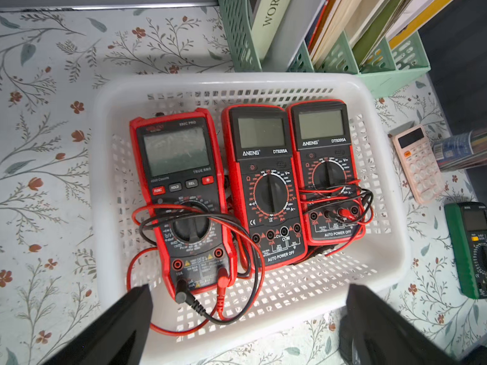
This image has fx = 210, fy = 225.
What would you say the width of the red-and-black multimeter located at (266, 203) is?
3 in.
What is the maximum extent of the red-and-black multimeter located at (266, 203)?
7 in.
